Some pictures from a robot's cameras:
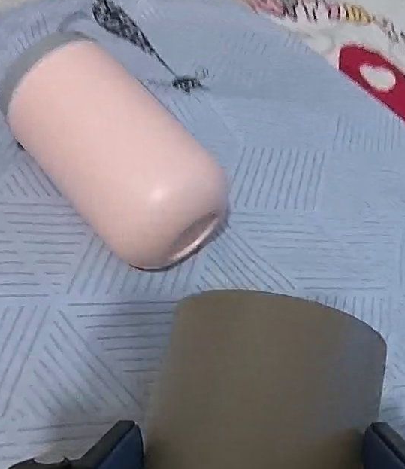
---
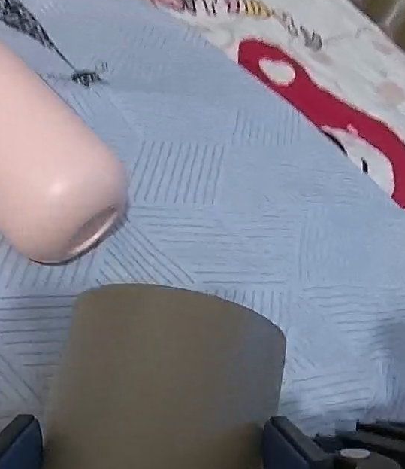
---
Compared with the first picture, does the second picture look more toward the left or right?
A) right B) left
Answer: A)
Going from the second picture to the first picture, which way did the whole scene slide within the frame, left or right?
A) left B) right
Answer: B)
